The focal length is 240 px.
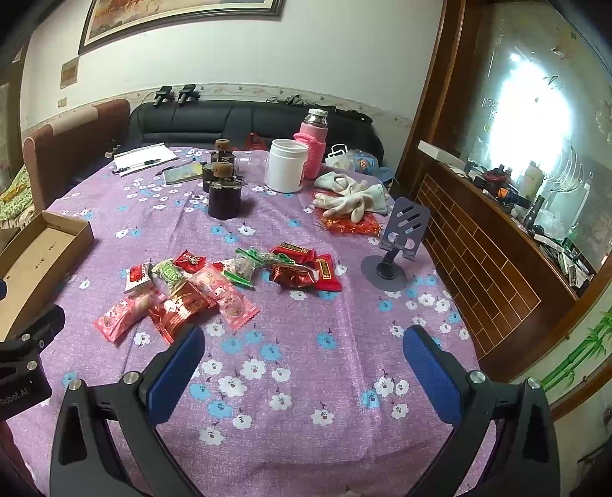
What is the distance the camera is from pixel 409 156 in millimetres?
1426

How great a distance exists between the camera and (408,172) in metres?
1.454

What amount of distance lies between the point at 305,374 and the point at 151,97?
202.2 cm

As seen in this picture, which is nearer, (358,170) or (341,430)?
(341,430)

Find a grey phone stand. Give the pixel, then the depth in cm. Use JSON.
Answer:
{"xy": [398, 245], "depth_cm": 32.5}

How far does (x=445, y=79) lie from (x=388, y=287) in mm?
1525

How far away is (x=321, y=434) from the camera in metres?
0.170

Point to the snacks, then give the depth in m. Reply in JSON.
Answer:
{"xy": [214, 283], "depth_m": 0.258}

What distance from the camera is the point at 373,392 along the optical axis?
0.689 feet

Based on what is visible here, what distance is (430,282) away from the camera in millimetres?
337

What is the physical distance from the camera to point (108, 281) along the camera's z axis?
238 mm

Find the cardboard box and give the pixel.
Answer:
[42, 245]

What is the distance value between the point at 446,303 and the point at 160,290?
398mm

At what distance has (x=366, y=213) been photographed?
46.6 centimetres

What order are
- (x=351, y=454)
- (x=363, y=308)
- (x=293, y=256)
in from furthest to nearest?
(x=293, y=256) > (x=363, y=308) > (x=351, y=454)

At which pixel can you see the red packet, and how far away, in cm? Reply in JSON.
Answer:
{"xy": [180, 308], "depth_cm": 22.3}

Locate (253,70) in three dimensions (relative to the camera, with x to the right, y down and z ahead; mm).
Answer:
(-355, -1302, 1235)

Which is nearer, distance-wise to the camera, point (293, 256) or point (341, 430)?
point (341, 430)

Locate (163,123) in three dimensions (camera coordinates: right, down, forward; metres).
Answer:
(-0.942, -0.888, 1.170)

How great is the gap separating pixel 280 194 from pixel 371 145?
4.016 feet

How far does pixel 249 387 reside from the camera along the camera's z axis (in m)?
0.195
